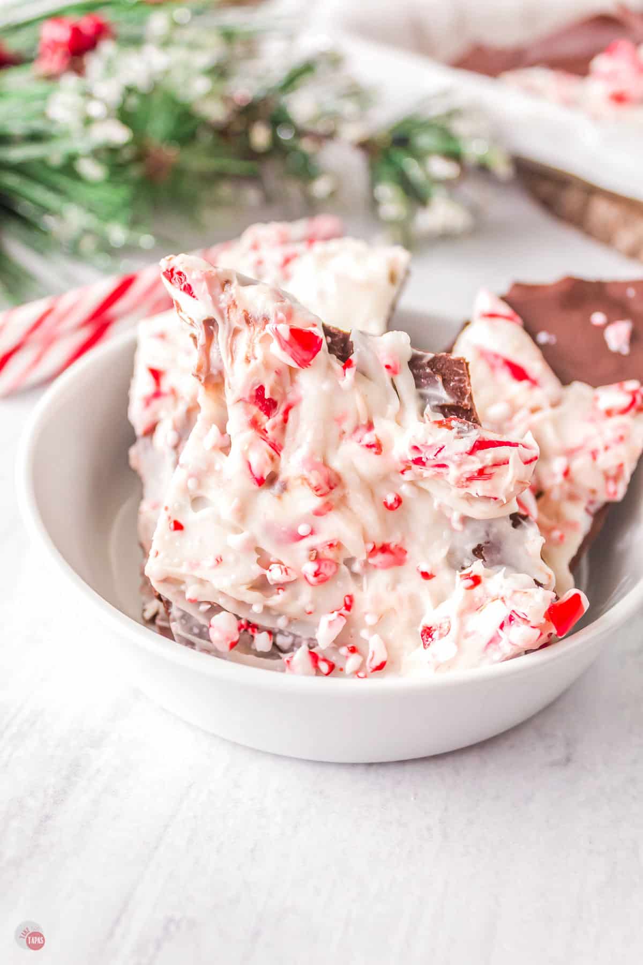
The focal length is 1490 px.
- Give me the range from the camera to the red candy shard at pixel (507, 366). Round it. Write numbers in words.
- Thirty-one centimetres
